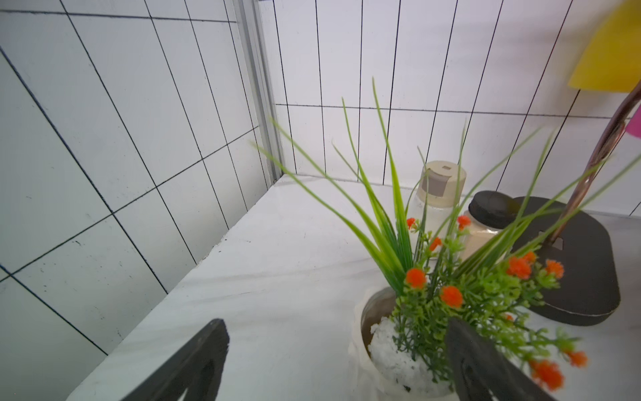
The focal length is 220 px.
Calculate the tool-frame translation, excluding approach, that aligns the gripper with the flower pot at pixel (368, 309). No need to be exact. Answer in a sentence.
To center the flower pot at pixel (368, 309) on the tool axis, the gripper moves 1 inch to the right and 2 inches down.
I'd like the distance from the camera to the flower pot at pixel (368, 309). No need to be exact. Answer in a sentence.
From the look of it, the flower pot is 7 inches from the camera.
